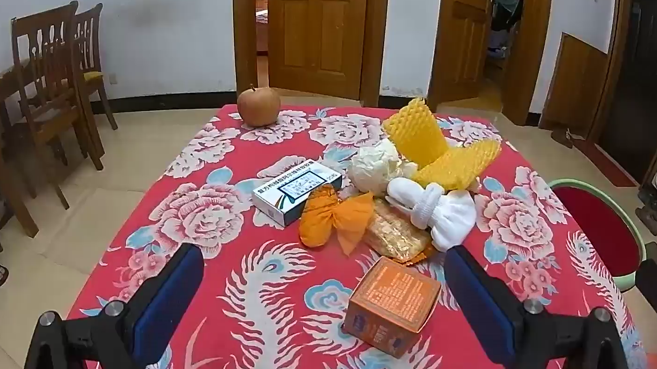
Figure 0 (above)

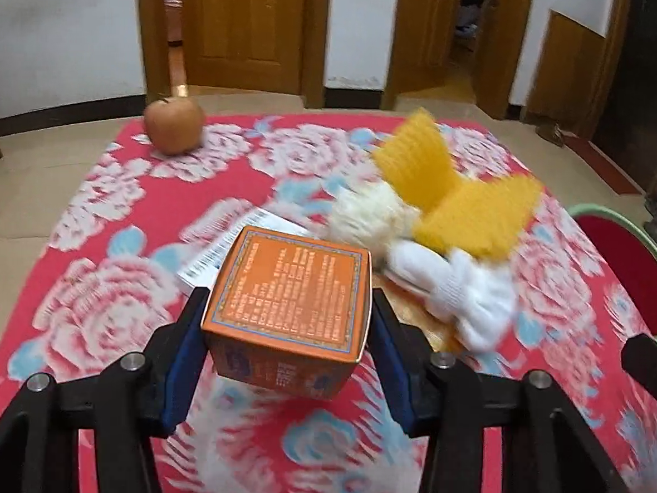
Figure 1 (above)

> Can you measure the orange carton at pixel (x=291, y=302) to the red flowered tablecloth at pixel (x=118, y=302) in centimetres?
16.7 cm
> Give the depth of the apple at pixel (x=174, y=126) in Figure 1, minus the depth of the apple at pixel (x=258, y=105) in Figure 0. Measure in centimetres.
-9.0 cm
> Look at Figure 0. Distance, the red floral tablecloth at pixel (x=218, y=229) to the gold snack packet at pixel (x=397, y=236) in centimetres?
16.8 cm
